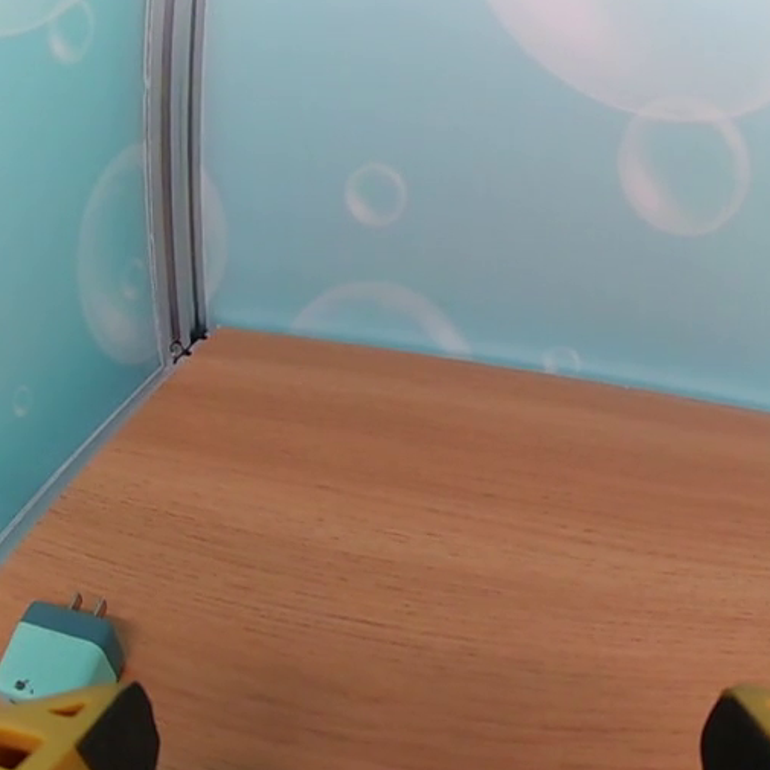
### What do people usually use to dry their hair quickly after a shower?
A hair dryer

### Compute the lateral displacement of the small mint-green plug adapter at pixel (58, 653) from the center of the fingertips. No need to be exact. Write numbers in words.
Left: fourteen centimetres

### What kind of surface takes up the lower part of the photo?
A brown wood-grain tabletop

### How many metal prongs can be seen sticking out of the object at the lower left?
There are two metal prongs.

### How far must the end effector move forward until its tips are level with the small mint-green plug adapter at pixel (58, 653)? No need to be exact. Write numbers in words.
Eight centimetres

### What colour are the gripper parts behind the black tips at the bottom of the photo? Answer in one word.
Yellow

